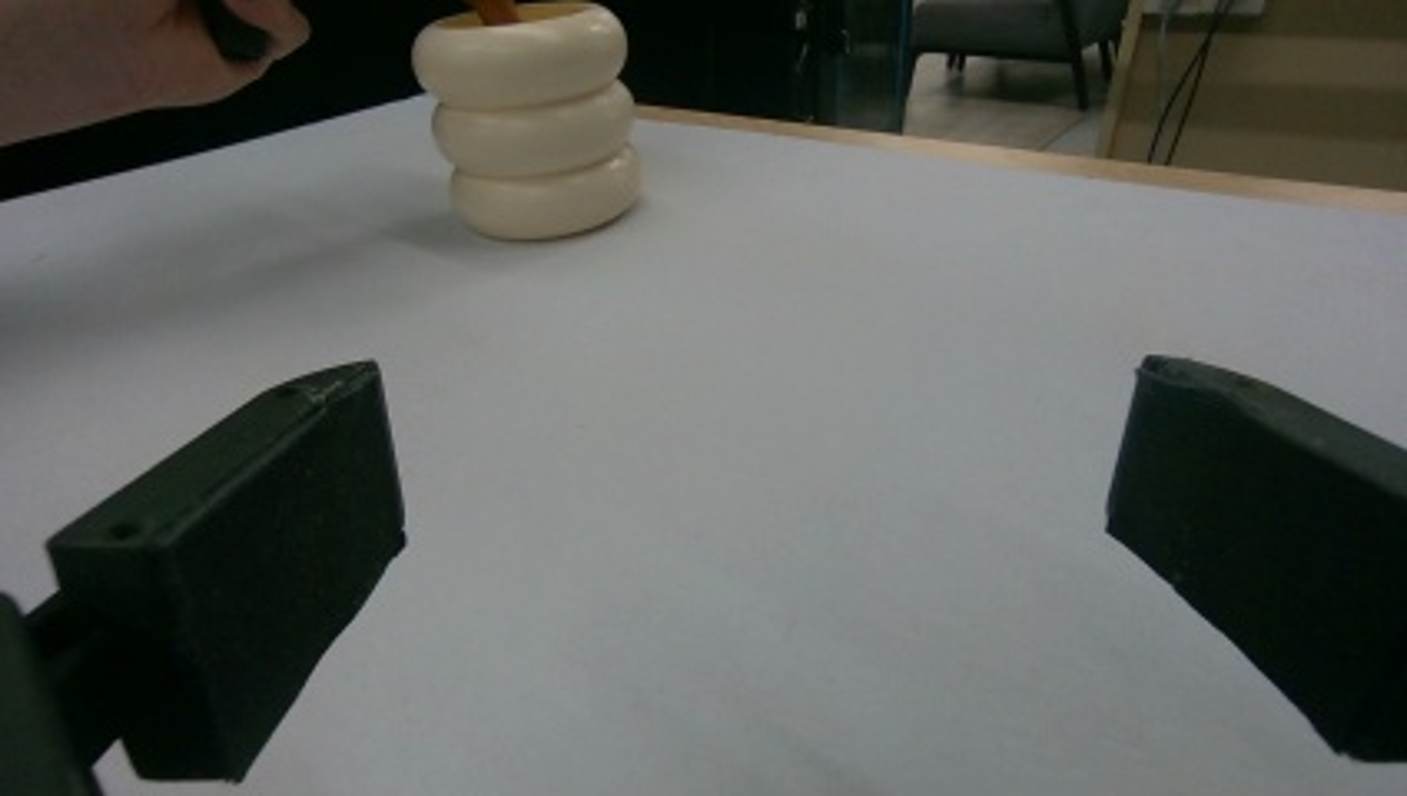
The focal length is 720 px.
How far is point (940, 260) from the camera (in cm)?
31.6
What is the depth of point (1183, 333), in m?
0.252
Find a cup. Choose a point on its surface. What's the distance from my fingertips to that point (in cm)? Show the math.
Where the fingertips would meet: pixel (759, 439), depth ≈ 11.2 cm
Cup: pixel (535, 140), depth ≈ 33.6 cm
Ahead = object depth - fingertip depth = 33.6 - 11.2 = 22.4 cm
Right of the fingertips ≈ -8.6 cm
Down from the fingertips ≈ -12.6 cm
Straight-line distance = sqrt(ahead^2 + right^2 + down^2) = sqrt(22.4^2 + (-8.6)^2 + (-12.6)^2) = 27.1 cm
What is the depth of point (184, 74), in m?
0.321
